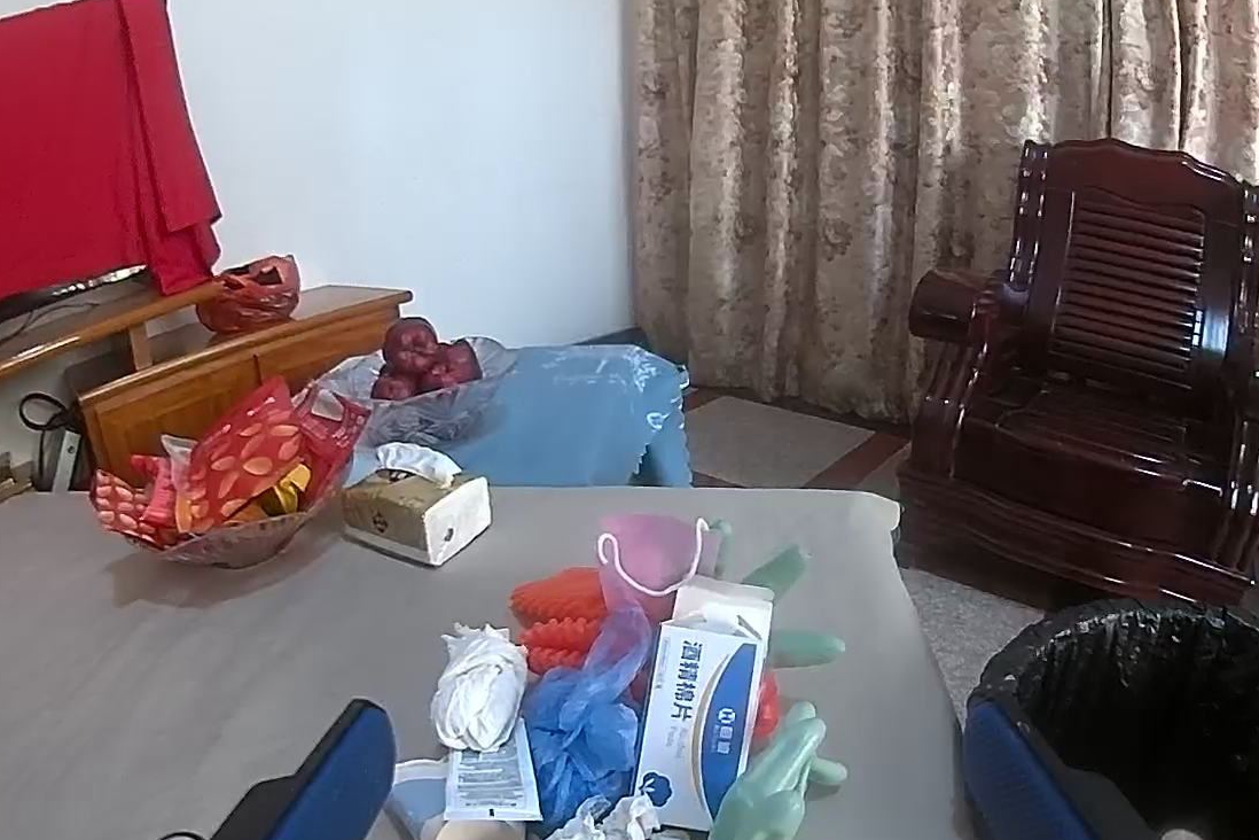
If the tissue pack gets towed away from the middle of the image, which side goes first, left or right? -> Left.
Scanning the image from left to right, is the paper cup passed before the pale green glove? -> Yes.
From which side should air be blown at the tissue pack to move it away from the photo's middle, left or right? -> Right.
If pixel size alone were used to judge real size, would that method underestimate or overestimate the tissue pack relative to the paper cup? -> Underestimate.
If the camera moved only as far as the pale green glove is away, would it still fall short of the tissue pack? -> Yes.
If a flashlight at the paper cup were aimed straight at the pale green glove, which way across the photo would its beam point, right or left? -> Right.
